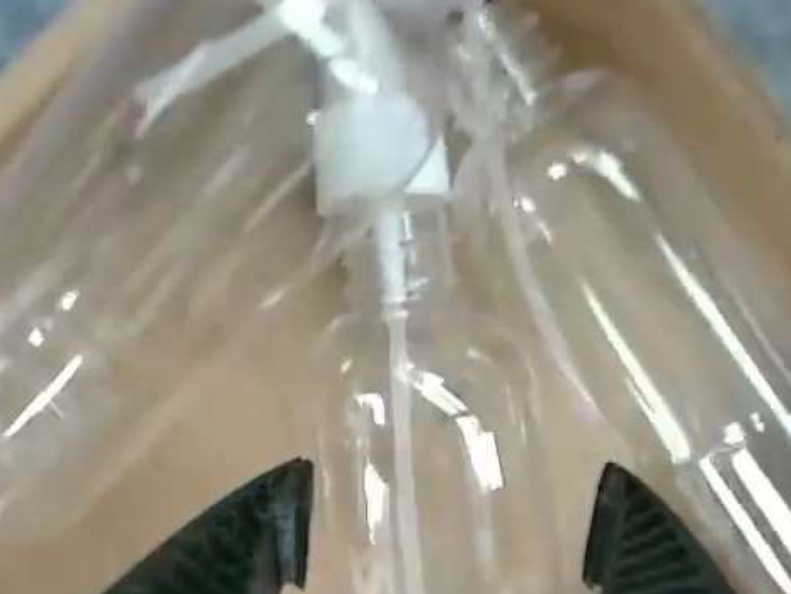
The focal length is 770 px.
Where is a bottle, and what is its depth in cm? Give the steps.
Position in the image: (436, 552)
Endpoints: (316, 430), (530, 405)
Apparent size = √((530 - 316)² + (430 - 405)²) = 215 px
Actual size ≈ 4.4 cm
Depth = focal length × actual size / apparent size = 770 × 4.4 / 215 = 15.8 cm
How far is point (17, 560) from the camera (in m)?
0.149
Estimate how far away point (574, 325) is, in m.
0.153
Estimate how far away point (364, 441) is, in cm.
15.3
